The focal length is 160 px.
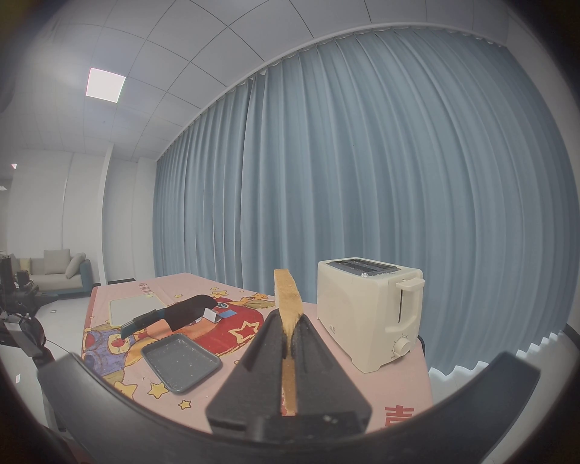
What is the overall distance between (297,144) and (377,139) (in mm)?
563

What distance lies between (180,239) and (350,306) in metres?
2.401

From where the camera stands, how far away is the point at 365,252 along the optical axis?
0.871 metres

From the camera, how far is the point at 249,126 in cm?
127.5

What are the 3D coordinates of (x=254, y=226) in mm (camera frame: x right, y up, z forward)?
(-288, 45, 1257)

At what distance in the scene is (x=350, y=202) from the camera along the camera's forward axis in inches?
35.04

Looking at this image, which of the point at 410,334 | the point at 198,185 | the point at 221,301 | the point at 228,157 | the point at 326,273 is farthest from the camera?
the point at 198,185

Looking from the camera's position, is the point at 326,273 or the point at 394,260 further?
the point at 394,260

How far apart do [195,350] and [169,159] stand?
11.321ft

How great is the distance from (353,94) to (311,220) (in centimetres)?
97.1

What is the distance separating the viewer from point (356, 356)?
202 millimetres

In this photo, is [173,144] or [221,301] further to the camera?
[173,144]

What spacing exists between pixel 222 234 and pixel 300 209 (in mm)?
855

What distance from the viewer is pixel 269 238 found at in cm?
118.4

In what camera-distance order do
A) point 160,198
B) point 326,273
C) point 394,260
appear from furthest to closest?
point 160,198 → point 394,260 → point 326,273

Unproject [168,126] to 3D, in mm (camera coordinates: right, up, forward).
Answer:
(-2095, 1825, 1949)

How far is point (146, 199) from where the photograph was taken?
8.910 ft

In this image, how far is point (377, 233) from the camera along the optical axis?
794mm

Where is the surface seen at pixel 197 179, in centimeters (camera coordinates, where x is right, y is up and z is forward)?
(-115.8, 64.9, 172.9)

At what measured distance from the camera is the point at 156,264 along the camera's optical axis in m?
2.648

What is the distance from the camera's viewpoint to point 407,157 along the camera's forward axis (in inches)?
27.81

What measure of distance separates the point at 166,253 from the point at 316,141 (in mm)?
2880

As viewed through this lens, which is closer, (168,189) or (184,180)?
(184,180)
